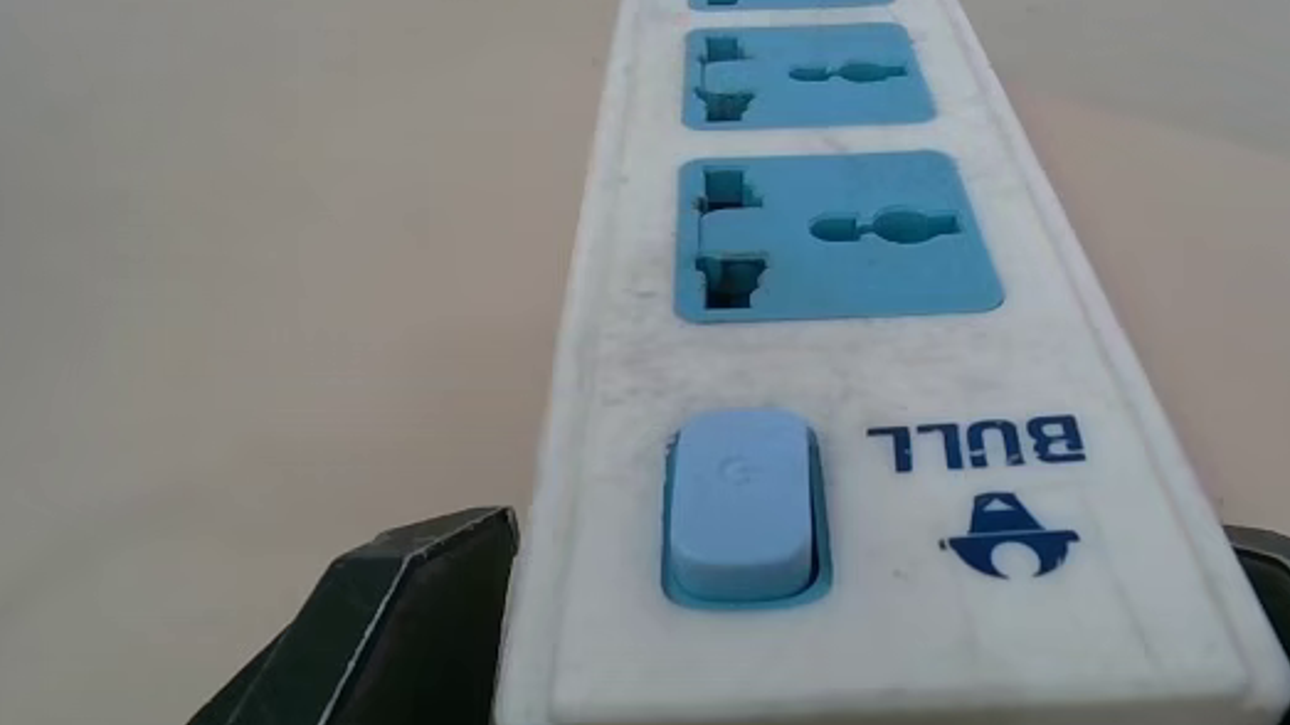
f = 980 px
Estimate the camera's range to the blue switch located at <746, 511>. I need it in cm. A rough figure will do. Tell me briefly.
The camera sees the blue switch located at <746, 511> at a depth of 7 centimeters.
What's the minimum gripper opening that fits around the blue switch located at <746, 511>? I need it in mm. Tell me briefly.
Side to side, the width of the blue switch located at <746, 511> is about 11 millimeters.
